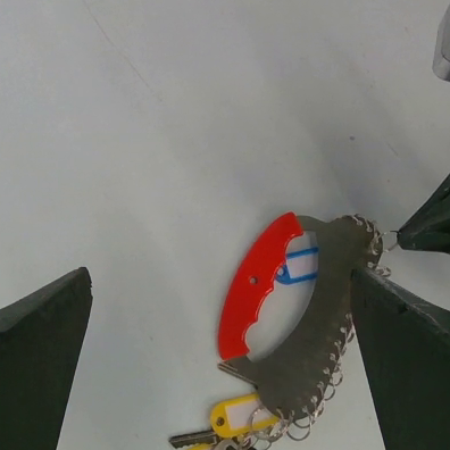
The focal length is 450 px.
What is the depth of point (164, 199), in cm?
34.8
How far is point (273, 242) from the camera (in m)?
0.335
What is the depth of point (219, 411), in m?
0.295
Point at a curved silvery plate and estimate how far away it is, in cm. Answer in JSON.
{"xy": [316, 315], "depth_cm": 31.8}
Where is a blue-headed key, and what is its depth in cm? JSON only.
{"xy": [297, 266], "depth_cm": 33.3}
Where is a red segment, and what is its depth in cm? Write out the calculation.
Pixel: (253, 286)
Edges: (220, 357), (288, 213)
Apparent size = sqrt((288 - 220)^2 + (357 - 213)^2) = 159 px
Physical size: about 11.9 cm
Distance from the camera = focal length * physical size / apparent size = 450 * 11.9 / 159 = 33.7 cm
